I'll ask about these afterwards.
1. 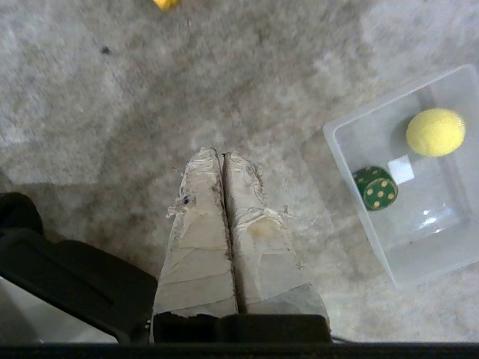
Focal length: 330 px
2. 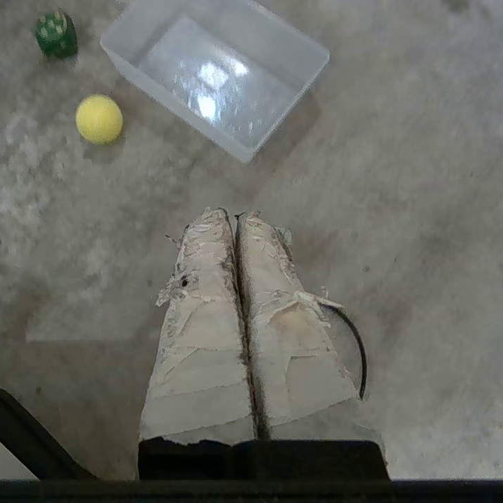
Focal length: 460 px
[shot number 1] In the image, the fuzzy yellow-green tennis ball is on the right.
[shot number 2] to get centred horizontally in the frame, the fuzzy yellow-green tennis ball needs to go right.
